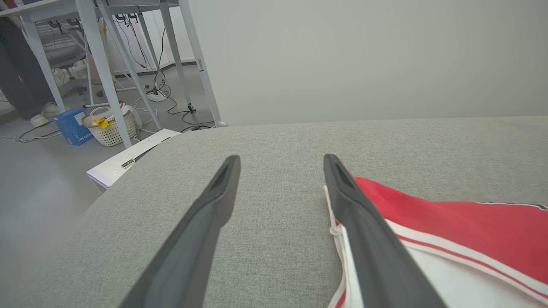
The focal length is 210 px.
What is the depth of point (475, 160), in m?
0.255
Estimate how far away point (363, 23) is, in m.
0.447
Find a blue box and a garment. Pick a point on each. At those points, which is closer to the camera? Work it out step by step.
Blue box: at (67, 120), depth ~ 120.2 cm
Garment: at (486, 235), depth ~ 16.5 cm
Compare the depths: 16.5 < 120.2
Closer: garment
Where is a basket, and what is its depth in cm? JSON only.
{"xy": [107, 136], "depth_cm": 114.4}
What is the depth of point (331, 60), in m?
0.501
